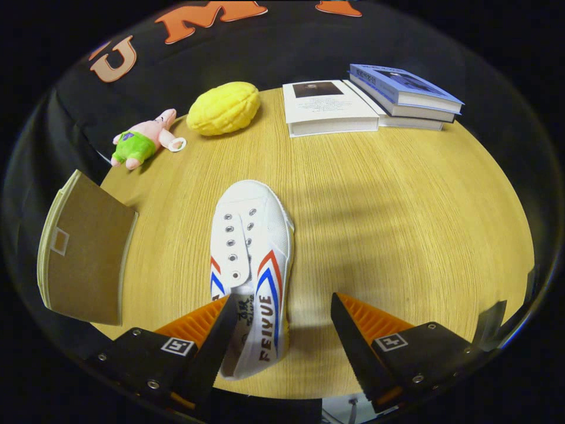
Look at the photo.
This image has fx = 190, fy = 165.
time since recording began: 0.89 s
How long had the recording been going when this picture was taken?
The recording had been going for 0.89 seconds.
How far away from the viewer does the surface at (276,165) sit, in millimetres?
283 millimetres.
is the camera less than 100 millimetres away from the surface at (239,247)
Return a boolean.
False
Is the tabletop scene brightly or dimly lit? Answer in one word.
Brightly
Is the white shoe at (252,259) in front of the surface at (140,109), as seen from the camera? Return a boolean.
True
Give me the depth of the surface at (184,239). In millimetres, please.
247 millimetres.
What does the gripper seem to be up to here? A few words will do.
Reaching for a shoe
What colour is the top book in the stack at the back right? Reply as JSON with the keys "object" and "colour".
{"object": "top book", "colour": "blue"}
